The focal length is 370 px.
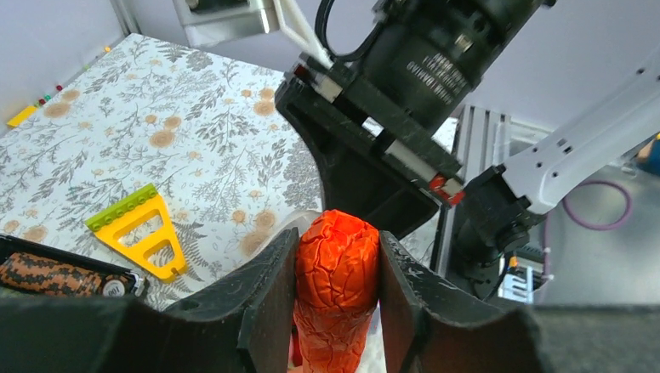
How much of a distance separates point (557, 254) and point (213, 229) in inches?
19.62

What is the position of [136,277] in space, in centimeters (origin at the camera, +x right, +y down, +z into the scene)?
(-22.8, 10.7, 43.4)

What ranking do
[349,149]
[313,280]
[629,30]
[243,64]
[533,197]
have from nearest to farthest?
[313,280] → [349,149] → [533,197] → [629,30] → [243,64]

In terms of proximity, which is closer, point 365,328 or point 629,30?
point 365,328

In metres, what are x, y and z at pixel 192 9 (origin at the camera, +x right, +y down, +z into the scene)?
(-0.056, -0.072, 0.151)

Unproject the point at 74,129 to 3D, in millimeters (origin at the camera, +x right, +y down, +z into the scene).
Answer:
(-428, -95, 623)

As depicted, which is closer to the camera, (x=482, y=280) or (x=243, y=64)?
(x=482, y=280)

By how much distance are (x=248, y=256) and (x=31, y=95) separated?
51.7cm

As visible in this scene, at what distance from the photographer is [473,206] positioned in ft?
1.389

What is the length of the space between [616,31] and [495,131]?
225 mm

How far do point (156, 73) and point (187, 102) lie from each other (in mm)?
110

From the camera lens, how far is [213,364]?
54 mm

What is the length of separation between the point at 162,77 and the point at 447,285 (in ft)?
2.480

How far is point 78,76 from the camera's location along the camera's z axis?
2.313ft

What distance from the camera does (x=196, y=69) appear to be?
0.736 m

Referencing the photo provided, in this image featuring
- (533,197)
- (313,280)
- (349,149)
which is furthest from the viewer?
(533,197)

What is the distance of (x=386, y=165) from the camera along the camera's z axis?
179mm

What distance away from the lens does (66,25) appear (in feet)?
2.255

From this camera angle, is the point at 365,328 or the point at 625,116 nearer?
the point at 365,328

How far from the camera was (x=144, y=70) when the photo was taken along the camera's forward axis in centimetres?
72.7

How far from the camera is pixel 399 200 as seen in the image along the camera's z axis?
0.194 metres

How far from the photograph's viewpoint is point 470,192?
1.396 feet

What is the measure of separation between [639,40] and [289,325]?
0.682m
